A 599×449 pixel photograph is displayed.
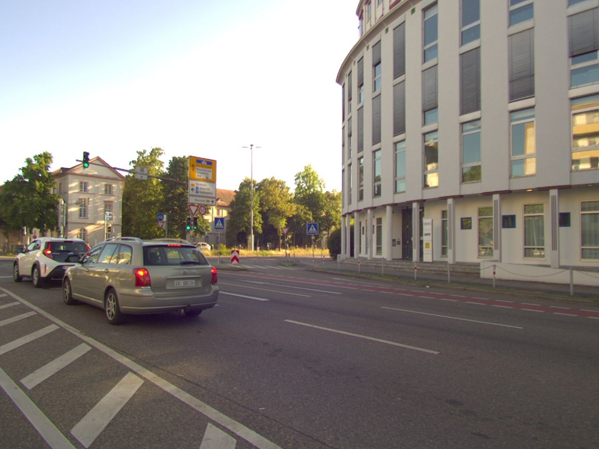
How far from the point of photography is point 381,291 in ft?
46.0

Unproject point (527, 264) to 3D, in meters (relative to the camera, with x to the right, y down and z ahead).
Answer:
(11.24, 1.95, 20.85)

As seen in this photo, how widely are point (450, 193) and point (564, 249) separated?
5722 millimetres

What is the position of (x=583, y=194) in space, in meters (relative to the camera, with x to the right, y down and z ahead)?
(12.92, -1.31, 19.50)

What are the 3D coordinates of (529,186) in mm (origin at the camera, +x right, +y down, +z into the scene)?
(10657, -1727, 19699)

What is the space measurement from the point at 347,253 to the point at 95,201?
47597mm

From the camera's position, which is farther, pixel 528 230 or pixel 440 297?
pixel 528 230

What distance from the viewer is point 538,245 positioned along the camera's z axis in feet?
67.7

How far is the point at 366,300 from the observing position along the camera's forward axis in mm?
11244

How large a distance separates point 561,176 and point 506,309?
11440 millimetres

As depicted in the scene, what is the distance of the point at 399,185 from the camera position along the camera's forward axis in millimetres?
26039

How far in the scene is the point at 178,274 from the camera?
6.56m

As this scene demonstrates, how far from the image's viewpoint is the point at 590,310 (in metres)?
10.9

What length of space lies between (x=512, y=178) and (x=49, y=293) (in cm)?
1991

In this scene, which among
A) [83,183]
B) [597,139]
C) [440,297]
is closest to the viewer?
[440,297]

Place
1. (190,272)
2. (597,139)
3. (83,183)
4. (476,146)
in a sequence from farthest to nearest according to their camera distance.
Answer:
(83,183), (476,146), (597,139), (190,272)

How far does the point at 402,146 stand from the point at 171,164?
163ft

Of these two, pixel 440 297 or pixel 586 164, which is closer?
pixel 440 297

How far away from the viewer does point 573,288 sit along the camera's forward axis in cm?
1378

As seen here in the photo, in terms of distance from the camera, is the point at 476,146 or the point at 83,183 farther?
the point at 83,183

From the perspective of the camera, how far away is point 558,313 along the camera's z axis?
1003 centimetres

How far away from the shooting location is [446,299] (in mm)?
12069

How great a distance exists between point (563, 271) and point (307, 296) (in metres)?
11.9
